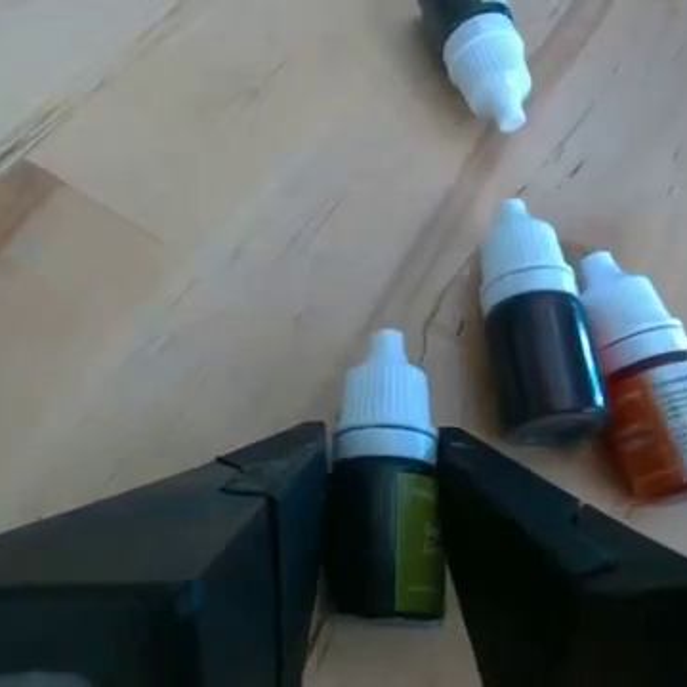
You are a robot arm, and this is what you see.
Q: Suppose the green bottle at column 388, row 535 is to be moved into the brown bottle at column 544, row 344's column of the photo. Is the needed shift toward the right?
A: Yes
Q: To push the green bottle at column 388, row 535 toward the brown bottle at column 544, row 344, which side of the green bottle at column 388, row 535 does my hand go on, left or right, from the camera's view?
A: Left
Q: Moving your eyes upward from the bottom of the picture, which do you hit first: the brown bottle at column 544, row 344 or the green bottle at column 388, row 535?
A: The green bottle
